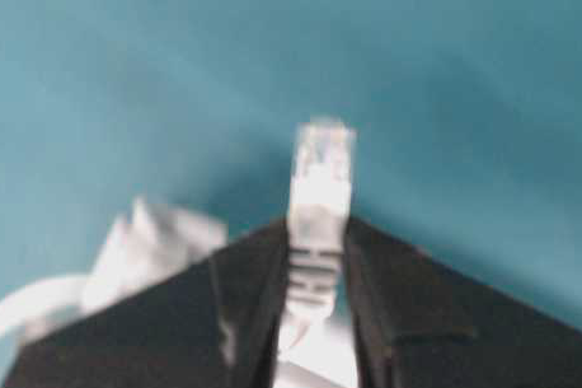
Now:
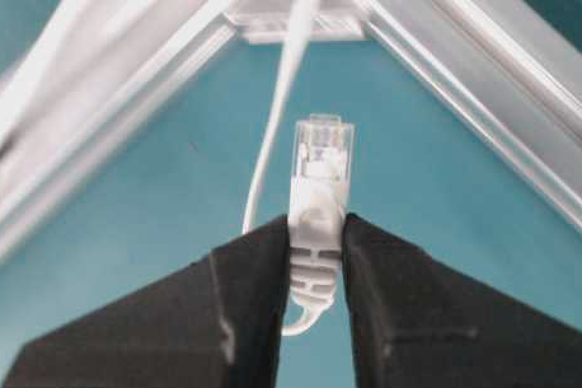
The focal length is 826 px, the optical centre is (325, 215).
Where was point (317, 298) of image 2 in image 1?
moved
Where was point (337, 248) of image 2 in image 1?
moved
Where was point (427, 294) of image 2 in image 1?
on the gripper
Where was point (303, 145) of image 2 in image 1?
moved
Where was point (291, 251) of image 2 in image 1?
moved
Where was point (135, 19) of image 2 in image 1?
out of view
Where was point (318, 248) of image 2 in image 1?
moved
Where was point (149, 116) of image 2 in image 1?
out of view
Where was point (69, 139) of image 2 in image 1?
out of view
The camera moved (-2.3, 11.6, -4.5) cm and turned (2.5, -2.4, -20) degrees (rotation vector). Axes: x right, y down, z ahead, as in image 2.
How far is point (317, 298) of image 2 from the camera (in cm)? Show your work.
Same point in image 1: it moved, so can't triangulate
Depth ≈ 16.1 cm
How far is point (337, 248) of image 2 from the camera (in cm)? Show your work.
Same point in image 1: it moved, so can't triangulate
Depth ≈ 15.4 cm
